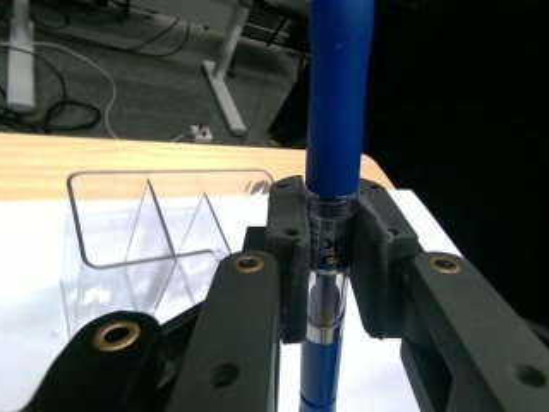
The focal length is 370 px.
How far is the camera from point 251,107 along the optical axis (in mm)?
1725

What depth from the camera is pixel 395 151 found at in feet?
4.171

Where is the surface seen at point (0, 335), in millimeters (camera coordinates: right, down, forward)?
(-163, 77, 232)

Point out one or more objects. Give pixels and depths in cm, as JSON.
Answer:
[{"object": "blue pen", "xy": [333, 103], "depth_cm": 8.6}]

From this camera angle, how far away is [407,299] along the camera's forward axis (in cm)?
7.6

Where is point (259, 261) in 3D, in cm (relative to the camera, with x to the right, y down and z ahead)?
(-0.3, 1.1, 7.5)

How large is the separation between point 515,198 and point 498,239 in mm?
125

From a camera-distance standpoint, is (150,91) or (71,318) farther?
(150,91)

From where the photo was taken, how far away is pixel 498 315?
58 mm

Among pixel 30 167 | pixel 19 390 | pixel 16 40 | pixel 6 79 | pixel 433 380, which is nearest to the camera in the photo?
pixel 433 380

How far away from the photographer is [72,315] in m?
0.230

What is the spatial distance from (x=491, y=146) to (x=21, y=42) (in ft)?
5.176

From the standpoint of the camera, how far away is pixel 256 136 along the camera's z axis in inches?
62.53

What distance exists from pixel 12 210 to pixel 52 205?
0.082ft

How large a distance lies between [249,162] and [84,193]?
27.7cm

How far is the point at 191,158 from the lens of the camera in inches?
17.21

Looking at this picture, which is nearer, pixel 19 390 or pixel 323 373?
pixel 323 373

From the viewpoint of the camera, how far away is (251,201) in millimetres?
279
